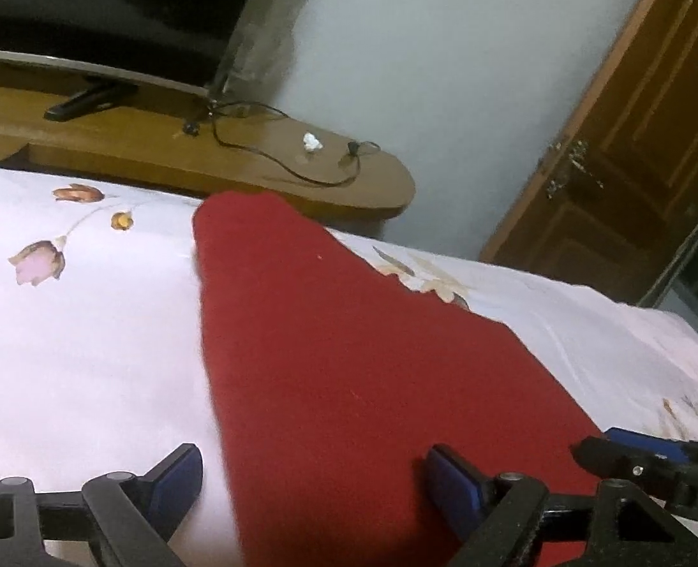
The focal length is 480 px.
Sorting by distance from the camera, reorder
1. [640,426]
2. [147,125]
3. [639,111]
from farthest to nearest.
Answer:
[639,111] → [147,125] → [640,426]

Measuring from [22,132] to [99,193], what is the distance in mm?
293

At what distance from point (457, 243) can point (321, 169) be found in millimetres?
703

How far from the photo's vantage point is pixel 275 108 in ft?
3.042

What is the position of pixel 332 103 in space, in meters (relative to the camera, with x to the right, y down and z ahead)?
(-0.031, -0.384, 0.966)

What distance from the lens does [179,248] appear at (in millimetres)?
283

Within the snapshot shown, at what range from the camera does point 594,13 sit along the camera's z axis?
100.6 centimetres

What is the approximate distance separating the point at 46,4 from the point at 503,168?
113.9 centimetres

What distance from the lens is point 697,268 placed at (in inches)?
98.54

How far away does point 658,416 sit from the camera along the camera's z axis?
18.36 inches

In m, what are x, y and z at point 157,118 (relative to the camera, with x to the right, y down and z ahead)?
(-0.277, -0.252, 0.642)

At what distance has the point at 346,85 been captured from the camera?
0.948 m

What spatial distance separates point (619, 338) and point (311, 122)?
724 millimetres

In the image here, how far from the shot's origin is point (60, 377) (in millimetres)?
171

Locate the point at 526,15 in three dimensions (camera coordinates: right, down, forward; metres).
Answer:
(0.428, -0.654, 0.965)

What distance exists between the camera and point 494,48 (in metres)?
1.001

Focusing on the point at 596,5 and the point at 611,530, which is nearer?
the point at 611,530

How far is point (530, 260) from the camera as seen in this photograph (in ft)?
4.340

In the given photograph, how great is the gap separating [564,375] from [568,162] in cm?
93.4

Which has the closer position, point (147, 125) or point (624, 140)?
point (147, 125)

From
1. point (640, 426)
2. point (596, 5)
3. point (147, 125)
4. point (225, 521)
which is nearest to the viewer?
point (225, 521)

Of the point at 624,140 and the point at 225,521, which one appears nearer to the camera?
the point at 225,521

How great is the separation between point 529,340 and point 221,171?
1.398 feet
